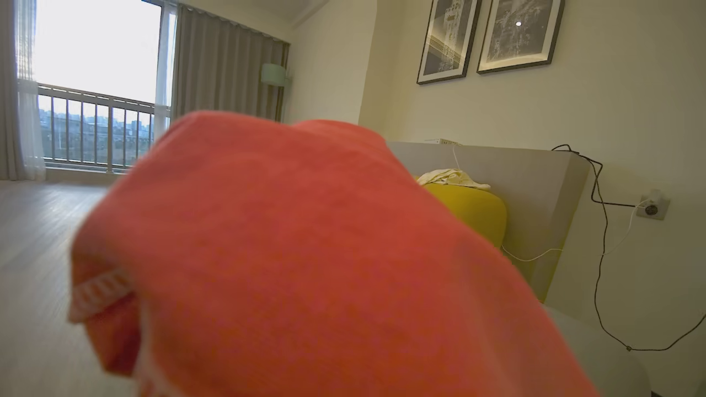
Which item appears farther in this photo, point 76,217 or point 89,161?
point 89,161

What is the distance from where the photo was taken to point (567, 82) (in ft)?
4.233

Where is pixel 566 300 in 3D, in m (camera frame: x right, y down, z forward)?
(0.928, 0.446, 1.167)

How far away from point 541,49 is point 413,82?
2.915ft

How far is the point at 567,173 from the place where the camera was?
102.4cm

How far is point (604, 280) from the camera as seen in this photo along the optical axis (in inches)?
42.33

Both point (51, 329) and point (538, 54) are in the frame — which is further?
point (538, 54)

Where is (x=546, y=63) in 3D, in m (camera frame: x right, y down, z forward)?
(0.998, -0.691, 1.376)

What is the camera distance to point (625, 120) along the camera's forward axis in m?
1.091

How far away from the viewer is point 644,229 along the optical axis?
3.259 feet

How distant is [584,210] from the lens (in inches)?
44.80

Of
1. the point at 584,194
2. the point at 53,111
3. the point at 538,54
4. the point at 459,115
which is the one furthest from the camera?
the point at 53,111

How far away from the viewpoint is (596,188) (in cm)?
112.4

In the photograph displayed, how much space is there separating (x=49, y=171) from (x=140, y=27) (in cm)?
171.8

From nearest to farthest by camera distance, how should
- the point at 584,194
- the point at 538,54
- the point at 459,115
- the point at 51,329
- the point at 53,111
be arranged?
1. the point at 51,329
2. the point at 584,194
3. the point at 538,54
4. the point at 459,115
5. the point at 53,111

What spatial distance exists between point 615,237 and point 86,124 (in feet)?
13.903

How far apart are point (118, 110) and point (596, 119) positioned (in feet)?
13.069

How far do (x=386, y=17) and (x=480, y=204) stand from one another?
1.852 metres

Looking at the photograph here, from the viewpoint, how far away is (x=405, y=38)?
7.368ft

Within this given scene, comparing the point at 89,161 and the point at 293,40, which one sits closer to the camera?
the point at 89,161

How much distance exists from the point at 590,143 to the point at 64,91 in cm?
419.3

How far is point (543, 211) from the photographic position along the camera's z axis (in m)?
1.071

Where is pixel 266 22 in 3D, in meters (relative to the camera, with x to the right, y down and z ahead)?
(-1.049, -2.157, 3.342)
